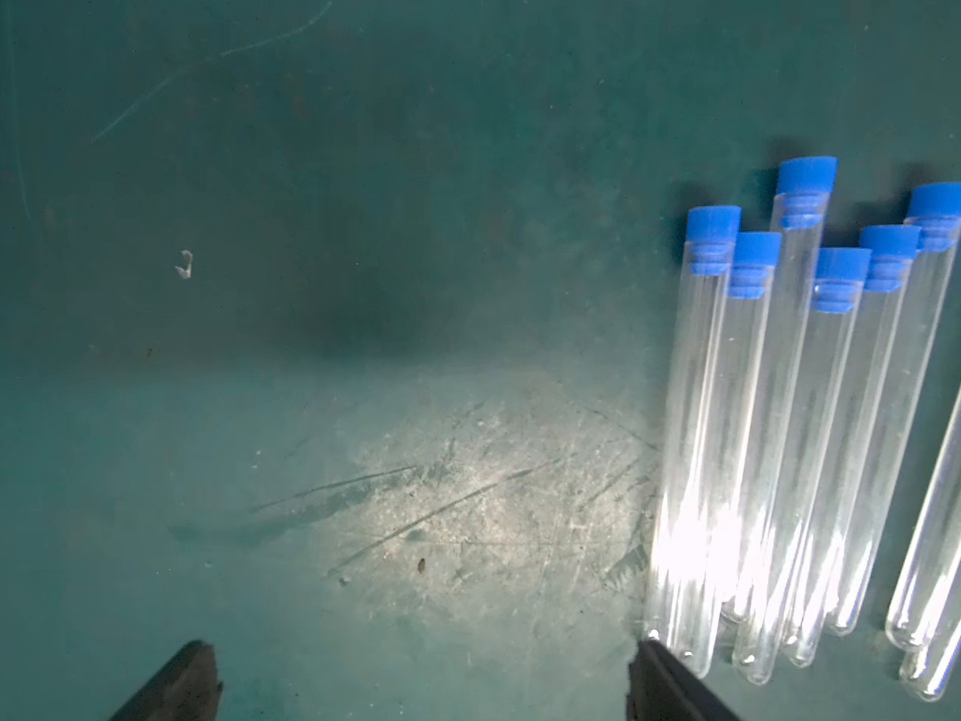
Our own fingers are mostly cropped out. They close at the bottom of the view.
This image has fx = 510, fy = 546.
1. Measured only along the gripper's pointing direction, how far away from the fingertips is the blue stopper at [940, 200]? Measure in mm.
114 mm
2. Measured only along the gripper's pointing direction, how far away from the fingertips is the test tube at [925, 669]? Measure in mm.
76 mm
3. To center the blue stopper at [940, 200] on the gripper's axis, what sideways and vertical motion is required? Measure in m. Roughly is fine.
right 0.17 m, then up 0.07 m
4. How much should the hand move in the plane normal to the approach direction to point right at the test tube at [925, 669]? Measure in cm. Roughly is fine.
right 21 cm, then down 10 cm
